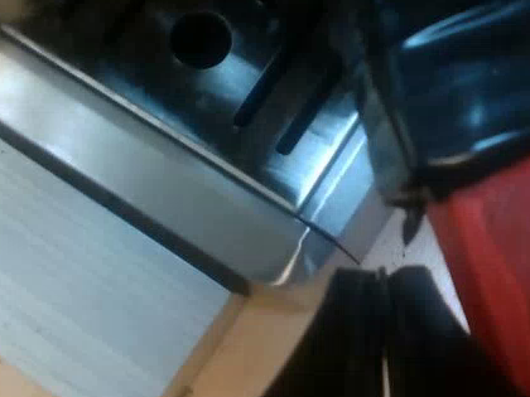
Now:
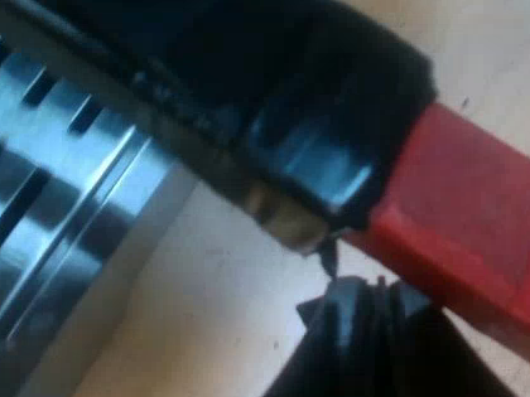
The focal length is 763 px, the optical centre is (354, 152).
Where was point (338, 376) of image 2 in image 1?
on the gripper
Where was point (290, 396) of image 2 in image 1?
on the gripper
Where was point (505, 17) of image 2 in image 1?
out of view
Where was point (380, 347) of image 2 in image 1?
on the gripper
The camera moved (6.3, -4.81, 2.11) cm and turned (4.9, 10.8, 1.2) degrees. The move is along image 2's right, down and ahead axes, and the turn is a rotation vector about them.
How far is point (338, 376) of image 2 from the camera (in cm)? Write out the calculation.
In image 1: it moves with the camera, so can't triangulate
Depth: about 8.5 cm
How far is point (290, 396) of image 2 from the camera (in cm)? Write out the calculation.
In image 1: it moves with the camera, so can't triangulate
Depth: about 8.1 cm
